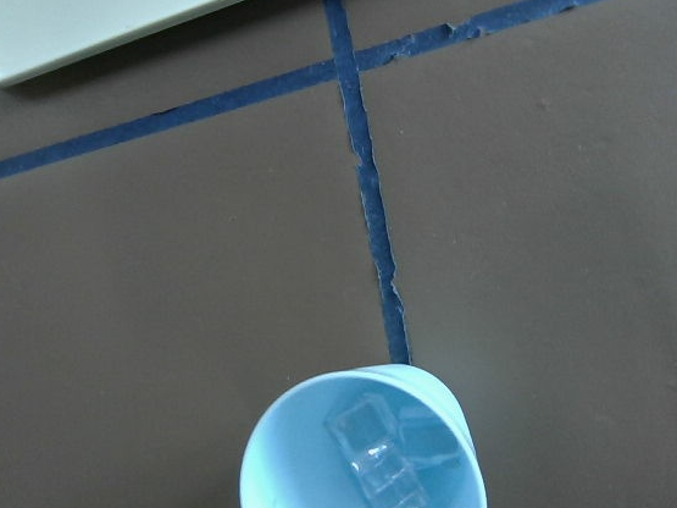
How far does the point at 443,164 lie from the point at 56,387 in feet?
0.75

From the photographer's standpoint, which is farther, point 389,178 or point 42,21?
point 42,21

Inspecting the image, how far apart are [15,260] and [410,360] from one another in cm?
22.0

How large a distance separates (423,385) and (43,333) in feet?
0.70

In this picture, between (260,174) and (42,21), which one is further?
(42,21)

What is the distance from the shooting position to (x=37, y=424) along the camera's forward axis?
300mm

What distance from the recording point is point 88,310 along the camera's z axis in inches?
11.57

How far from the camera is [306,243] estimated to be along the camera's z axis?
10.40 inches

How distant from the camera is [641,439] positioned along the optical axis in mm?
225

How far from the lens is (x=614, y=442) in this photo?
227 mm

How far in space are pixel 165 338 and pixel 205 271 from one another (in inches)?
1.58

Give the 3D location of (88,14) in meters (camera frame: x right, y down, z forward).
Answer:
(-0.131, -0.126, 0.296)

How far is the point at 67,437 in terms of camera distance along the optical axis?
294mm

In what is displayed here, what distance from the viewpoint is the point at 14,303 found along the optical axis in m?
0.31

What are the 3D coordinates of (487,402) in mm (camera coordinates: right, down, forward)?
(64, 63, 240)

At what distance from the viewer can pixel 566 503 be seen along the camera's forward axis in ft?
0.76

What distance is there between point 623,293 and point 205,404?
19.5 cm

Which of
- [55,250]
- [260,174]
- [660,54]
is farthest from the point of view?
[55,250]

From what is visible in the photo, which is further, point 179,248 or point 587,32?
point 179,248

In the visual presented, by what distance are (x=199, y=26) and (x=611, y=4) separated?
0.19 meters

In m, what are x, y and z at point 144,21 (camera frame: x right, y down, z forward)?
(-0.095, -0.114, 0.277)

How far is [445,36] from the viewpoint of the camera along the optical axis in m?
0.25

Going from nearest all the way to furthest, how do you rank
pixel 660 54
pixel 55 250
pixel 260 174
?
pixel 660 54 < pixel 260 174 < pixel 55 250
